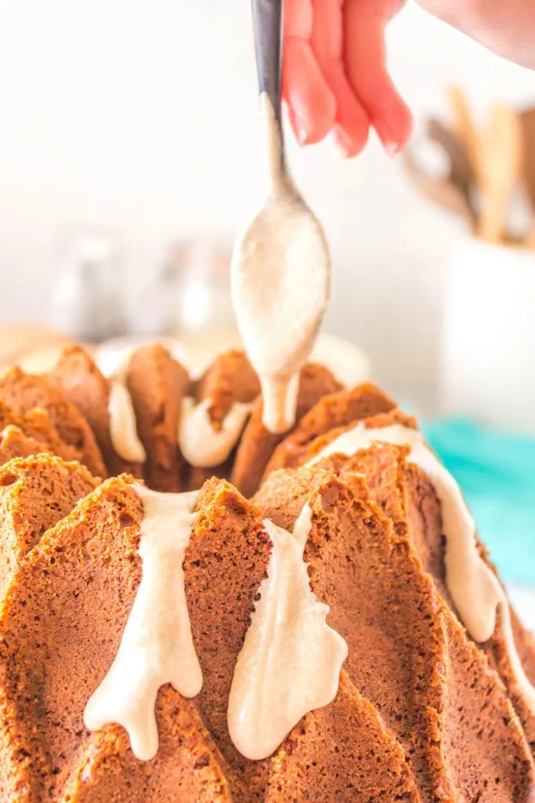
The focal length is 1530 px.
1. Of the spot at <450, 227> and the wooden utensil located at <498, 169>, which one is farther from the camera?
Probably the spot at <450, 227>.
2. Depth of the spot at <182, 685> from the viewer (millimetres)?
Somewhere near 604 millimetres.
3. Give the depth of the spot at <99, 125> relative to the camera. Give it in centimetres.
It's about 134.9 centimetres away.
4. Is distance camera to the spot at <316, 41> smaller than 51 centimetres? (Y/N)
N.
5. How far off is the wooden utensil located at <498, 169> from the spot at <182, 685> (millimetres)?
Roughly 670 millimetres in a straight line.
